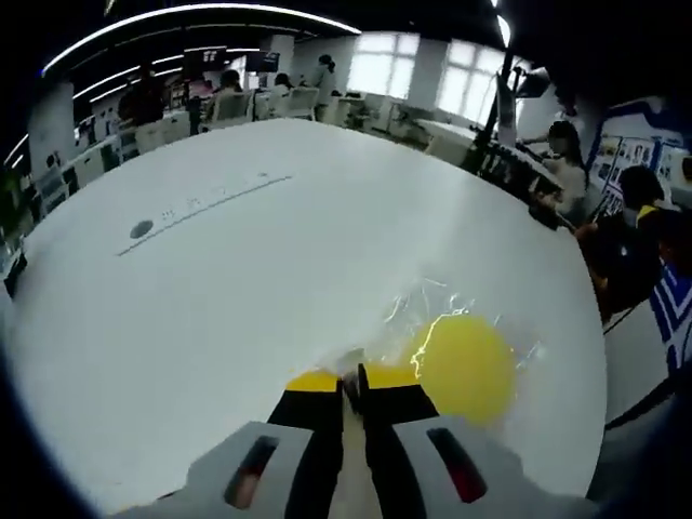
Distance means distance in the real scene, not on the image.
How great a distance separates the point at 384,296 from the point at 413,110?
499.7 cm

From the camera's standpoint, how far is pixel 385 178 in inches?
15.38

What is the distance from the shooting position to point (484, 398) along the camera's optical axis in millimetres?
93

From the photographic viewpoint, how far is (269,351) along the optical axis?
0.141 metres

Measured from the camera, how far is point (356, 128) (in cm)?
403.8

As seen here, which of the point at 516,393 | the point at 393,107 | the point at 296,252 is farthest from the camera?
the point at 393,107

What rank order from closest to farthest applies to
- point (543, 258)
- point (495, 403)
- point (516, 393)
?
point (495, 403) < point (516, 393) < point (543, 258)

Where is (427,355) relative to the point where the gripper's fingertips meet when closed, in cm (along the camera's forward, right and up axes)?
(-0.9, 4.6, -0.3)

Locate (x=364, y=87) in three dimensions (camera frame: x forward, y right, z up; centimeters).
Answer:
(415.2, 33.1, 394.3)

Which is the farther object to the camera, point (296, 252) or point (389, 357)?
point (296, 252)

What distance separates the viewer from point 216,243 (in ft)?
0.698

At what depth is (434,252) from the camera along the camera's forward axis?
247 mm

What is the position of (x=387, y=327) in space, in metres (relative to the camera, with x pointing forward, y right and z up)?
(0.169, 0.029, -0.052)

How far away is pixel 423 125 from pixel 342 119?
2.886 meters

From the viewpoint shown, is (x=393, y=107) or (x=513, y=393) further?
(x=393, y=107)

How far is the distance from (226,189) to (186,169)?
0.611ft

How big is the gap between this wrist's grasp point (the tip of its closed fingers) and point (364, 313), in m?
0.055

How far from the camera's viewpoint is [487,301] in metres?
0.200

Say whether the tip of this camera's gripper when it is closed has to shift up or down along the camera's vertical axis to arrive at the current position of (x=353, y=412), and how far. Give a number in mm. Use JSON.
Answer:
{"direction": "down", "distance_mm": 39}

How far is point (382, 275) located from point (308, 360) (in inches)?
4.10

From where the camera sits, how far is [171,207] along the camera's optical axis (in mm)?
256

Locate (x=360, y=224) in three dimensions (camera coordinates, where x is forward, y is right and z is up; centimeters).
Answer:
(26.9, 1.2, 4.2)

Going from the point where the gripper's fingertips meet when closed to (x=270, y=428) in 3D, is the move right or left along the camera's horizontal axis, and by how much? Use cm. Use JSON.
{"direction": "left", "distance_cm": 2.1}

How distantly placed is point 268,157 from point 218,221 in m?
0.244

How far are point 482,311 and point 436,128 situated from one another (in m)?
2.009

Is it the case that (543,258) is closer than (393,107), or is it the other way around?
(543,258)

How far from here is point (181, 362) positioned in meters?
0.118
